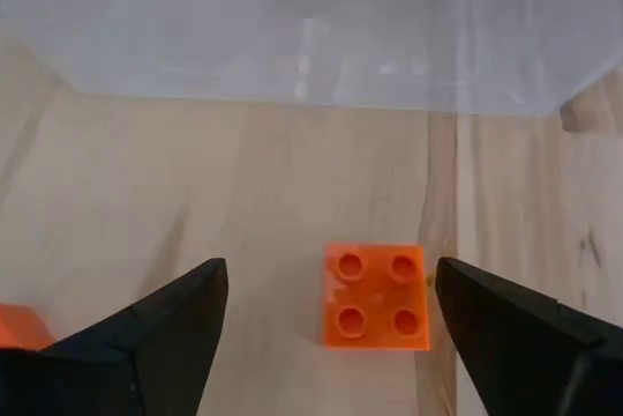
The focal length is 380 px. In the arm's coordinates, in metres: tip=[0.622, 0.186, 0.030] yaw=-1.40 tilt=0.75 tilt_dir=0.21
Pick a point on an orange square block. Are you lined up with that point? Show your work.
Orange square block: at (378, 294)
Where the gripper would land if lowered vertically: (337, 274)
Gap right in the picture ≈ 0.012 m
Gap up in the picture ≈ -0.005 m
Picture right, in the arm's axes = (cos(yaw), sin(yaw)) = (cos(-1.40), sin(-1.40)) = (0.170, -0.985)
Picture up, in the arm's axes = (-sin(yaw), cos(yaw)) = (0.985, 0.170)
Move = gap right × picture right + gap up × picture up = 0.012 × (0.170, -0.985) + (-0.005) × (0.985, 0.170) = (-0.003, -0.013) m
Target = tip + move = (0.622, 0.186) + (-0.003, -0.013) = (0.619, 0.173) m
Distance to move = √((-0.003)² + (-0.013)²) = 0.013 m
Lined up (within 0.02 m)? 0.013 < 0.02, so yes
